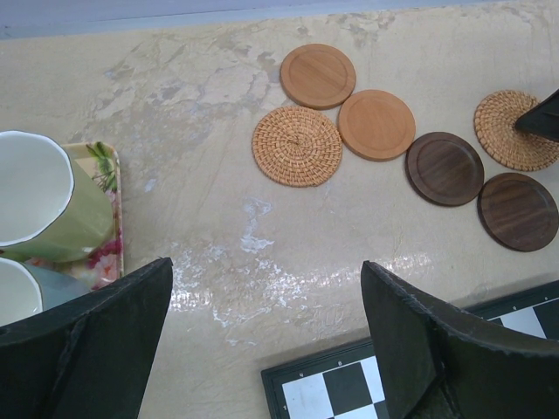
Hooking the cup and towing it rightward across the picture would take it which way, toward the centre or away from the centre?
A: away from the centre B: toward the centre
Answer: B
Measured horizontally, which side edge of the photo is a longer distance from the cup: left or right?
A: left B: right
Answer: B
